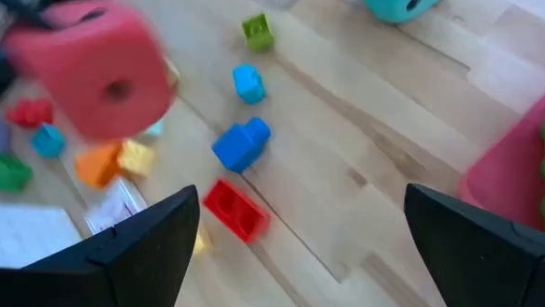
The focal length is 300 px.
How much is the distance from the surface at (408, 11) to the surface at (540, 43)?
11.9 centimeters
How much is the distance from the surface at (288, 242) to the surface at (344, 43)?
22.0 centimeters
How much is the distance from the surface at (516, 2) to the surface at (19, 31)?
40.7 centimeters
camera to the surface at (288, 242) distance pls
30.1 centimeters
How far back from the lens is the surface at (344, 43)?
33.1 centimeters
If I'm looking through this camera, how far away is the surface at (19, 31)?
19.2 centimeters
